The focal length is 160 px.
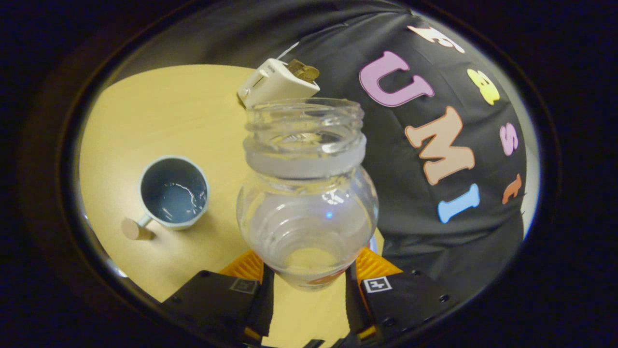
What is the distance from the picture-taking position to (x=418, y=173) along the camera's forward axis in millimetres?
644

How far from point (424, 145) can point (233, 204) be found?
2.527 ft

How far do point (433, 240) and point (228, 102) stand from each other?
1.240m

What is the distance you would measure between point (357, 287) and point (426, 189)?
79.7 centimetres

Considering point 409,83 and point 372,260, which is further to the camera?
point 409,83

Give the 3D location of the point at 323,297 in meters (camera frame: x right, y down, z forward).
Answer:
(0.025, 0.317, 0.272)

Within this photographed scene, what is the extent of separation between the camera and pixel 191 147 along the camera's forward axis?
23.6 centimetres

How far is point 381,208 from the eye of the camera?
31.07 inches

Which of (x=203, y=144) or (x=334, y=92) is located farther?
(x=334, y=92)

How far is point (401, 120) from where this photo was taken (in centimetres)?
59.4

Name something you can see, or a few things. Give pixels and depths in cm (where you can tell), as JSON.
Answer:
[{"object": "white boxy gadget", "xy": [276, 83], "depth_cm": 30.0}, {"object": "table", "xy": [164, 111]}, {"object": "cup", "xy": [175, 192]}, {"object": "bottle", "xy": [307, 193]}]

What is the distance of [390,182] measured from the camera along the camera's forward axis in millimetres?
726

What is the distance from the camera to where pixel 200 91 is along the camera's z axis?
27.6cm

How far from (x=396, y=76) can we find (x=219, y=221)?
0.885m

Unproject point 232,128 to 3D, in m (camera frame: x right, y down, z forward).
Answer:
(-0.195, -0.144, 0.333)

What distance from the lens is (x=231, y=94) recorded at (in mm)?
363

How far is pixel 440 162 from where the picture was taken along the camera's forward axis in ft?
1.870

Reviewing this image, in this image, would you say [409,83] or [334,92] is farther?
[334,92]
